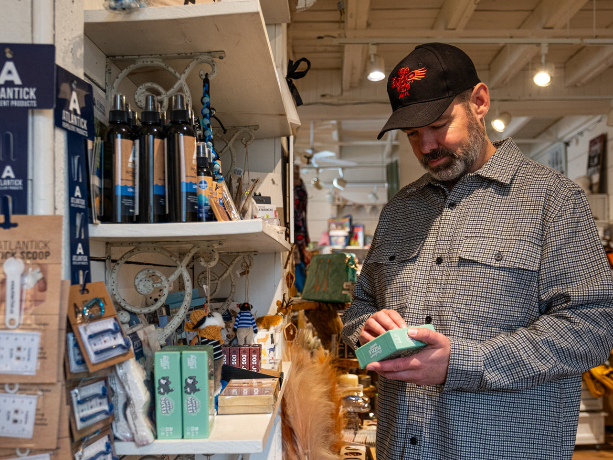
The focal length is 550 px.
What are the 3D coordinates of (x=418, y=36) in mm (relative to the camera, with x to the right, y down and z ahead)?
(903, -1553, 4402)

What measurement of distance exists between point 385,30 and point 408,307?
366cm

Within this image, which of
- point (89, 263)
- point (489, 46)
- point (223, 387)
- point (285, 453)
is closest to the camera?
point (89, 263)

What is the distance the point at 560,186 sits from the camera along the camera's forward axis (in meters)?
1.39

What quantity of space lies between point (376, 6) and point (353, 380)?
2931 millimetres

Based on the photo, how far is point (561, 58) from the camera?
17.7 feet

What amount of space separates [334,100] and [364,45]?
961 mm

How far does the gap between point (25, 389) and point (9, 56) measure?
57 cm

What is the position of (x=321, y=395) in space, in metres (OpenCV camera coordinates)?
(0.06, 0.62, 2.05)

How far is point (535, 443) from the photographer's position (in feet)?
4.34

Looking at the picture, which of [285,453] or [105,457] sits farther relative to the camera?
[285,453]

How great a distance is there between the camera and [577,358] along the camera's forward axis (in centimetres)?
127

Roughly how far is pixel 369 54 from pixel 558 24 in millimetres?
1575

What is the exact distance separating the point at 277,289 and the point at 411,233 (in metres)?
0.77

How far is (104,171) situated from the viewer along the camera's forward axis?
111 cm

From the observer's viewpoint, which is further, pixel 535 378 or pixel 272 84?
pixel 272 84

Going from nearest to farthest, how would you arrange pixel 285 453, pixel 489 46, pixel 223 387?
pixel 223 387, pixel 285 453, pixel 489 46

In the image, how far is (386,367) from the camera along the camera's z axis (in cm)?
124

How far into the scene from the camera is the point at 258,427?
44.3 inches

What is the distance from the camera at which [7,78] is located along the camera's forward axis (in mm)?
952

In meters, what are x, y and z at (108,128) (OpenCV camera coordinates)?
(-0.41, -0.21, 1.12)

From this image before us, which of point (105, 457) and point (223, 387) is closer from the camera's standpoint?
point (105, 457)

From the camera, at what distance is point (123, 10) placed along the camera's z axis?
3.58 ft
